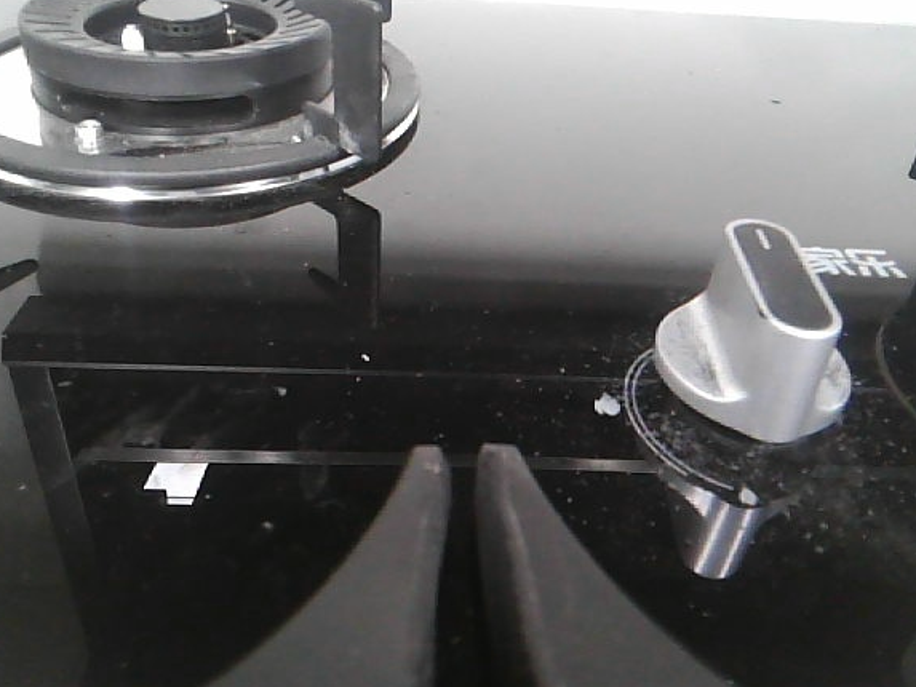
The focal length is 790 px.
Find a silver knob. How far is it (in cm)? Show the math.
Location: (747, 352)
Edge pixels: (714, 421), (813, 275)
Span in pixels = √((813 − 714)² + (421 − 275)²) = 176 px
Actual span ≈ 3.7 cm
Distance from the camera = focal length × actual span / span in pixels = 790 × 3.7 / 176 = 16.6 cm
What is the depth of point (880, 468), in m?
0.18
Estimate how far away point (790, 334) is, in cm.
15.2
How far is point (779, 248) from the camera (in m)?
0.18
